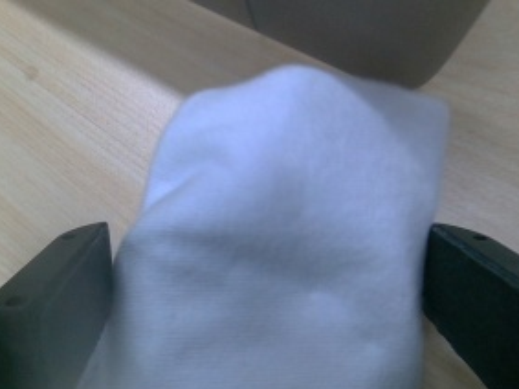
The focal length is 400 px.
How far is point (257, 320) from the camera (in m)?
0.09
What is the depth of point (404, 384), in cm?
8.7
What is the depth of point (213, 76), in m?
0.13
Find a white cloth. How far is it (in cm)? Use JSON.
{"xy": [283, 276], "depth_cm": 9.4}
